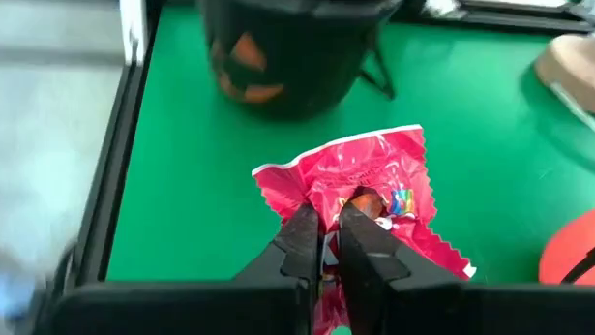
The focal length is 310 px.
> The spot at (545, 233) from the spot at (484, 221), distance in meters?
roughly 0.060 m
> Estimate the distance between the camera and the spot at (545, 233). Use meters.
roughly 0.295 m
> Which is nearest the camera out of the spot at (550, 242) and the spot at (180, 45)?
the spot at (550, 242)
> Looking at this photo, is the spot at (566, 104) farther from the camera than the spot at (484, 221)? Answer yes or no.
yes
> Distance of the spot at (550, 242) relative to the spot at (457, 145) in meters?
roughly 0.124 m
